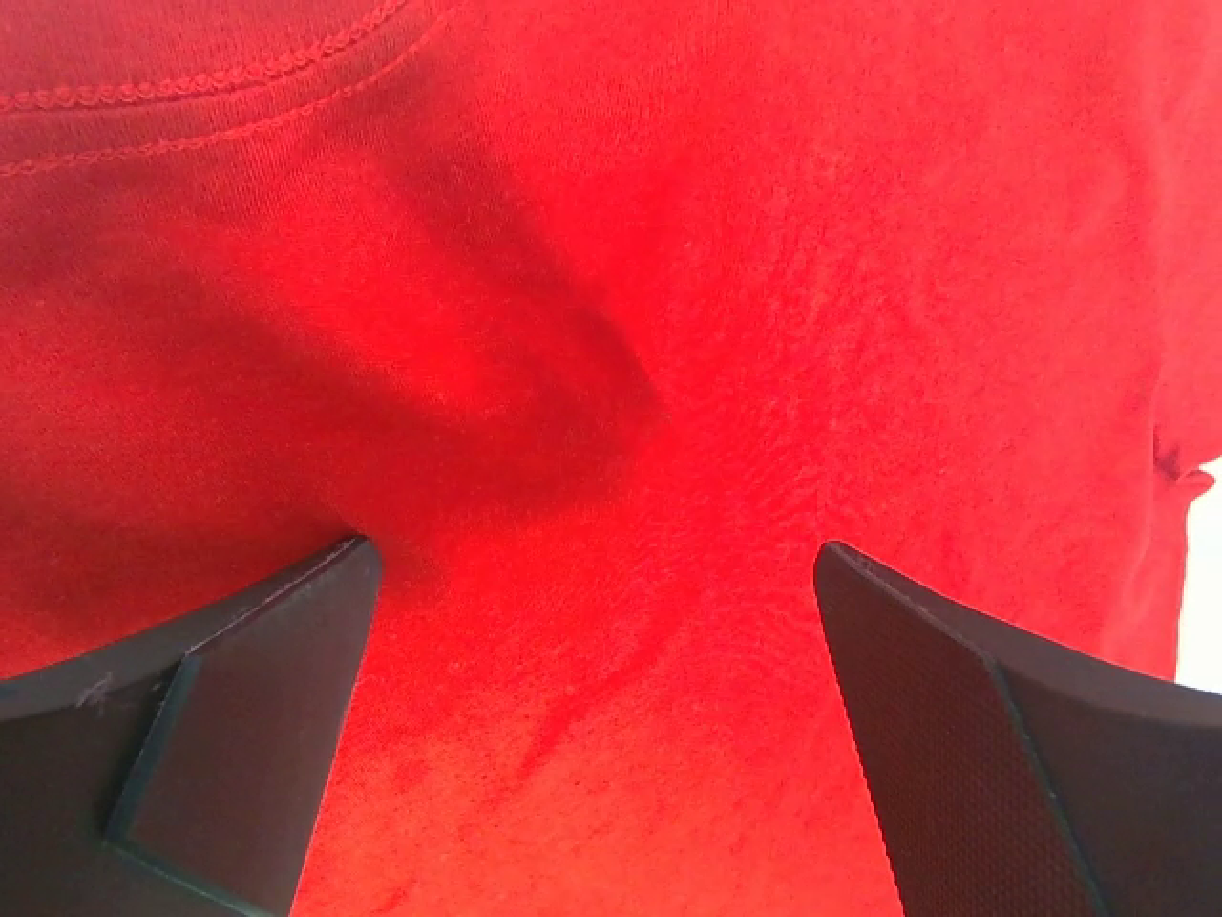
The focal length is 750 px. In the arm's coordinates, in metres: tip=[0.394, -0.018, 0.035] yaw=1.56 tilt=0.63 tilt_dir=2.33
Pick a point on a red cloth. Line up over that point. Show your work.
Red cloth: pixel (604, 306)
Where the gripper would land: (565, 530)
Offset right in the picture ≈ 0.011 m
Offset up in the picture ≈ 0.046 m
Picture right, in the arm's axes = (cos(yaw), sin(yaw)) = (cos(1.56), sin(1.56)) = (0.011, 1.000)
Picture up, in the arm's axes = (-sin(yaw), cos(yaw)) = (-1.000, 0.011)
Move = offset right × picture right + offset up × picture up = 0.011 × (0.011, 1.000) + 0.046 × (-1.000, 0.011) = (-0.046, 0.012) m
New position = tip + move = (0.394, -0.018) + (-0.046, 0.012) = (0.348, -0.006) m
Distance to move = √((-0.046)² + 0.012²) = 0.048 m
Lined up to begin with (within 0.02 m)? 0.048 ≥ 0.02, so no
